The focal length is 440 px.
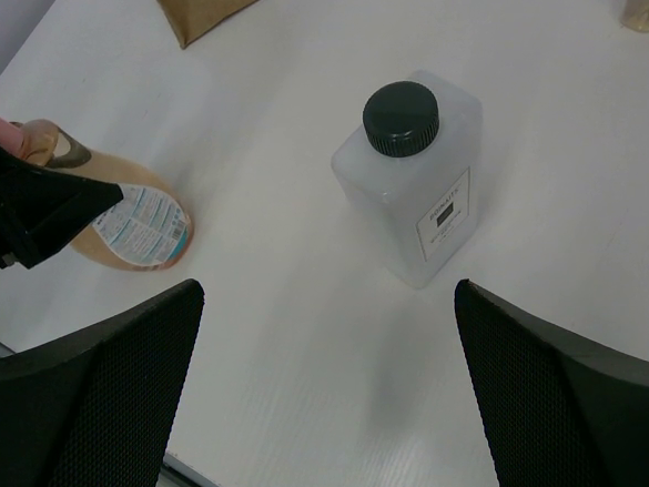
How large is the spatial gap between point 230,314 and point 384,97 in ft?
0.820

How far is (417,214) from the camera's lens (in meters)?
0.236

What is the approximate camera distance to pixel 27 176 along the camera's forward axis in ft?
0.890

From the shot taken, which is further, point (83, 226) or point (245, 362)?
point (245, 362)

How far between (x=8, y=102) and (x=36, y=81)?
0.049 m

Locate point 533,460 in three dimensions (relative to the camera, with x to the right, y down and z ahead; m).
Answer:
(0.045, 0.047, 0.092)

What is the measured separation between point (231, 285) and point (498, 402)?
1.025ft

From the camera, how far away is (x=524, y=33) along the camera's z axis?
40.2 centimetres

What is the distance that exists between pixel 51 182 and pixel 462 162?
10.22 inches

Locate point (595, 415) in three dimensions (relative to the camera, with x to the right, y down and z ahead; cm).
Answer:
(4.4, 2.8, 7.0)

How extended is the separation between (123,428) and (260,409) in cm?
26.5

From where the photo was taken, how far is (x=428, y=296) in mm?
340

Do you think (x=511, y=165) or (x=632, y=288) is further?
(x=511, y=165)

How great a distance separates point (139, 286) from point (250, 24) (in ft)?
1.093

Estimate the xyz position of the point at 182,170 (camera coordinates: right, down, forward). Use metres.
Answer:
(-0.152, -0.078, 0.465)

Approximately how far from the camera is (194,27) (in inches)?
20.67

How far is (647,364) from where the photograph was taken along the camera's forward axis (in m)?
0.078

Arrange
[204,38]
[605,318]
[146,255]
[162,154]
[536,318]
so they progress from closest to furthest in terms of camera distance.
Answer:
[536,318], [605,318], [146,255], [162,154], [204,38]

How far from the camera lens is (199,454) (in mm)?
348

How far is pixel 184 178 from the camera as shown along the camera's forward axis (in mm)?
460

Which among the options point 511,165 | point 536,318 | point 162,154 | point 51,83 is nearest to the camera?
point 536,318

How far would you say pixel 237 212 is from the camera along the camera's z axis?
0.424m
